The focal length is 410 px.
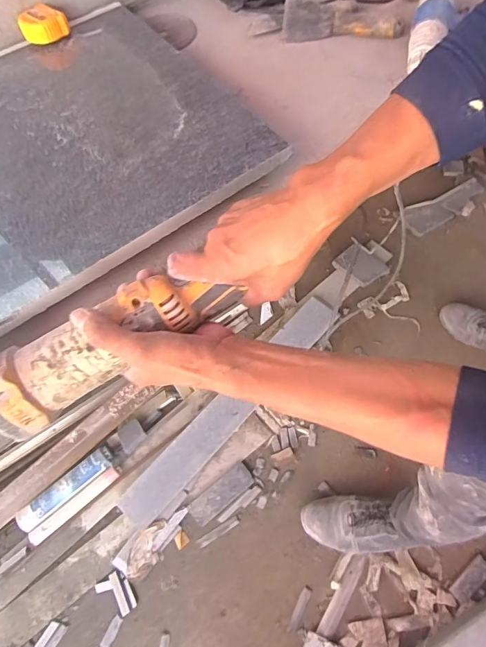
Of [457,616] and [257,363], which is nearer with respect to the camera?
[257,363]

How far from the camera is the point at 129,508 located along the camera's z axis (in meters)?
1.002

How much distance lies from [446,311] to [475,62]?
1017 mm

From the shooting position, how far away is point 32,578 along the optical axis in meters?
1.008

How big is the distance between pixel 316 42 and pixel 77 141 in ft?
1.293

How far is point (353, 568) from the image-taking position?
962mm

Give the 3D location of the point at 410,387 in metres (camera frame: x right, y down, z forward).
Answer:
(0.130, 0.050, 0.309)

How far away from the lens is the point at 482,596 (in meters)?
0.907

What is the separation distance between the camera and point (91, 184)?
0.468m

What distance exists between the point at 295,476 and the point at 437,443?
2.774 feet

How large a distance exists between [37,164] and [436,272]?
1.162m

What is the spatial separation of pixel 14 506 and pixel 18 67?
100.5 cm

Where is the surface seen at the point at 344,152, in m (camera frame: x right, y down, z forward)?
(0.079, -0.133, 0.316)

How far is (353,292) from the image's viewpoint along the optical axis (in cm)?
129.2

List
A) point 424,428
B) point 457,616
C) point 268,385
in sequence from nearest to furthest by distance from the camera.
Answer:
point 424,428, point 268,385, point 457,616

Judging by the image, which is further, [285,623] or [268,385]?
[285,623]

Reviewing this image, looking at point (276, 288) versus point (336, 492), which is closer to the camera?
point (276, 288)

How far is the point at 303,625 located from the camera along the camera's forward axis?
0.926m

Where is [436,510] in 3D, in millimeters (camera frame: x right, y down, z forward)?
(313, 303, 640)

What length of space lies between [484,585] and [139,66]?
1.257 meters

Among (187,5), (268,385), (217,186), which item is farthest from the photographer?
(187,5)

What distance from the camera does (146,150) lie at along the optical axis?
1.600ft

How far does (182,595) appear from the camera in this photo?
3.173 feet
